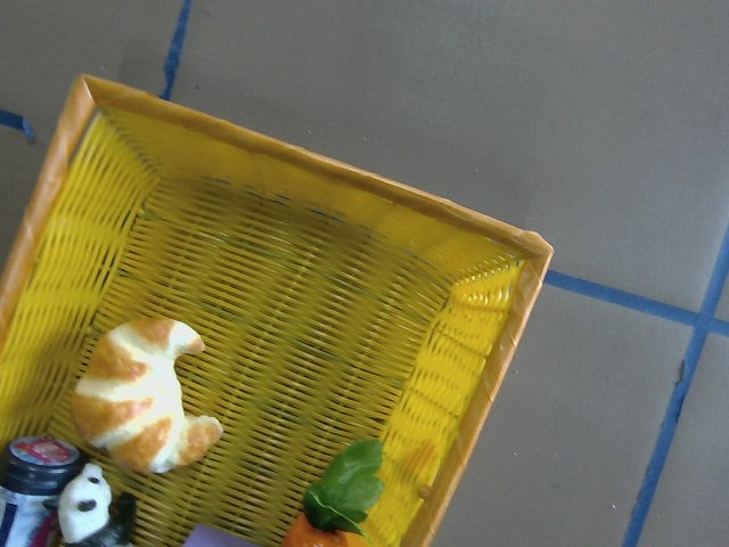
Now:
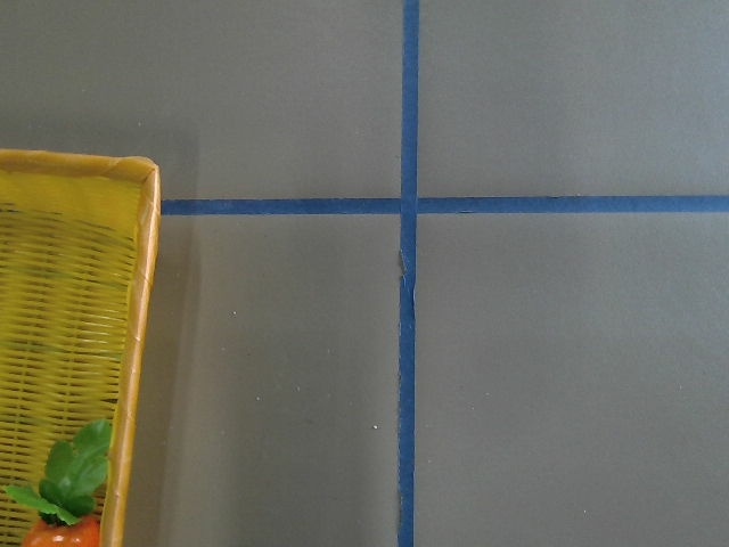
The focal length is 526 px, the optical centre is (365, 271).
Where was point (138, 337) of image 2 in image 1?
[492, 398]
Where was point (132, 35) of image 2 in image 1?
[492, 78]
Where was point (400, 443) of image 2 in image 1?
[630, 527]
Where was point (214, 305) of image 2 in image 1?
hidden
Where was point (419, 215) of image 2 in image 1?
[710, 334]
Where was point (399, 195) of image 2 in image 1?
[698, 310]
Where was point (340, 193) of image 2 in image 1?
[645, 291]
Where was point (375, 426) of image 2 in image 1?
[612, 506]
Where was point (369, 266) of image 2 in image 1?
[652, 365]
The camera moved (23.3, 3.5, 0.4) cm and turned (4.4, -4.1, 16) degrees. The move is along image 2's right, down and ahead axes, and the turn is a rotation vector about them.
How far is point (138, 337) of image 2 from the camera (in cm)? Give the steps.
Match in image 1: (492, 398)
Lens distortion: small
Corrected for the turn = (492, 398) rotated by (-4.4, 4.1, -16) degrees = (572, 397)
Shift in x = 572 - 138 = 434 px
Pixels from centre = 572 - 365 = 207 px
Depth = (focal length × move right - pixels from centre × move ahead) / shift = (526 × 23.3 - 207 × 0.4) / 434 = (12255.8 - 82.8) / 434 = 12173 / 434 = 28.0 cm
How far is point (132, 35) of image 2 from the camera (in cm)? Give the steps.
Match in image 1: (492, 78)
Lens distortion: small
Corrected for the turn = (492, 78) rotated by (-4.4, 4.1, -16) degrees = (476, 87)
Shift in x = 476 - 132 = 344 px
Pixels from centre = 476 - 365 = 111 px
Depth = (focal length × move right - pixels from centre × move ahead) / shift = (526 × 23.3 - 111 × 0.4) / 344 = (12255.8 - 44.4) / 344 = 12211.4 / 344 = 35.5 cm
